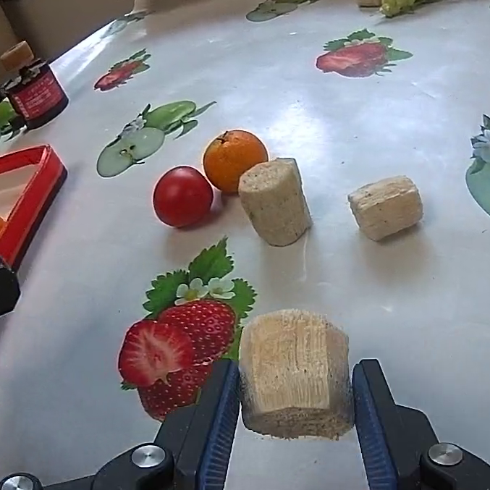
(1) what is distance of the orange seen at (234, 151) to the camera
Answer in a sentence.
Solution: Measured from the camera, the orange seen at (234, 151) is 8.9 inches away.
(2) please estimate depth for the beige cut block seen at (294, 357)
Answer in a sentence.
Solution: In camera coordinates, the beige cut block seen at (294, 357) has a depth of 4.5 inches.
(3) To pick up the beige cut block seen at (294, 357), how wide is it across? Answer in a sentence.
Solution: The estimated width of the beige cut block seen at (294, 357) is 1.1 inches.
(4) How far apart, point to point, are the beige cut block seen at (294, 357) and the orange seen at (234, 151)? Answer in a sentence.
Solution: From the beige cut block seen at (294, 357) to the orange seen at (234, 151) it is 5.6 inches.
